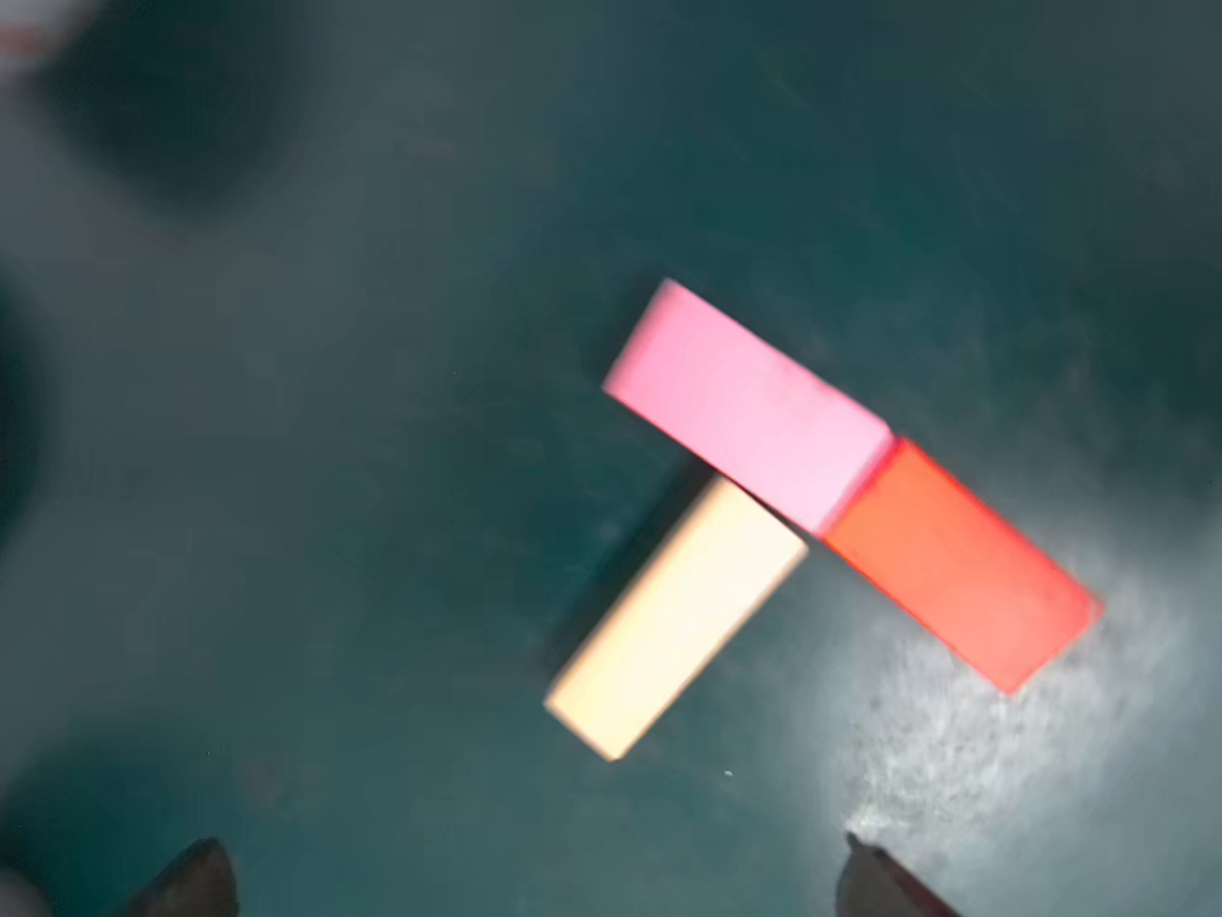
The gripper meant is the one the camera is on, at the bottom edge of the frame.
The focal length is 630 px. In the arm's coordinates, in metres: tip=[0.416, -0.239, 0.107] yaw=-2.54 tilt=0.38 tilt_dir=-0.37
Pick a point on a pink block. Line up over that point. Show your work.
Pink block: pixel (794, 442)
Going straight down, the gripper lands at: (596, 694)
Gap right in the image ≈ 0.045 m
Gap up in the image ≈ 0.062 m
Image right, in the arm's axes = (cos(yaw), sin(yaw)) = (cos(-2.54), sin(-2.54)) = (-0.824, -0.566)
Image up, in the arm's axes = (-sin(yaw), cos(yaw)) = (0.566, -0.824)
Move = gap right × image right + gap up × image up = 0.045 × (-0.824, -0.566) + 0.062 × (0.566, -0.824) = (-0.002, -0.077) m
Goal = tip + move = (0.416, -0.239) + (-0.002, -0.077) = (0.414, -0.316) m
Distance to move = √((-0.002)² + (-0.077)²) = 0.077 m
Lined up already (within 0.02 m)? 0.077 ≥ 0.02, so no
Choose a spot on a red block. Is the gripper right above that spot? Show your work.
Red block: pixel (918, 535)
Going straight down, the gripper lands at: (596, 694)
Gap right in the image ≈ 0.074 m
Gap up in the image ≈ 0.043 m
Image right, in the arm's axes = (cos(yaw), sin(yaw)) = (cos(-2.54), sin(-2.54)) = (-0.824, -0.566)
Image up, in the arm's axes = (-sin(yaw), cos(yaw)) = (0.566, -0.824)
Move = gap right × image right + gap up × image up = 0.074 × (-0.824, -0.566) + 0.043 × (0.566, -0.824) = (-0.037, -0.077) m
Goal = tip + move = (0.416, -0.239) + (-0.037, -0.077) = (0.379, -0.316) m
Distance to move = √((-0.037)² + (-0.077)²) = 0.085 m
Lined up (within 0.02 m)? 0.085 ≥ 0.02, so no
